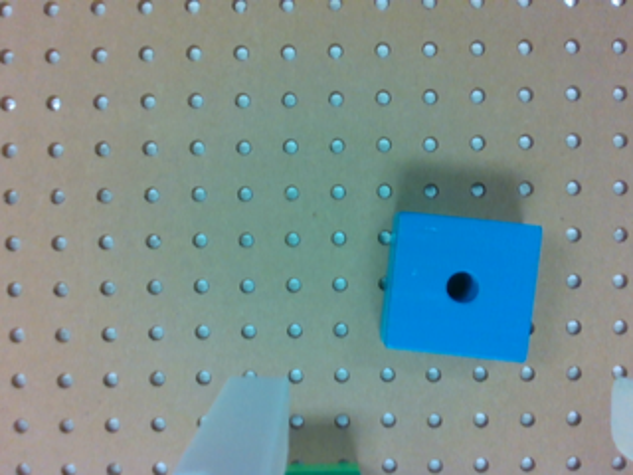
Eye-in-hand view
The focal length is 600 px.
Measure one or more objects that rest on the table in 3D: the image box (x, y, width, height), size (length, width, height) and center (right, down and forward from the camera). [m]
- blue block: [382, 212, 160, 150]; [0.071, 0.067, 0.030]; [0.070, 0.024, 0.309] m

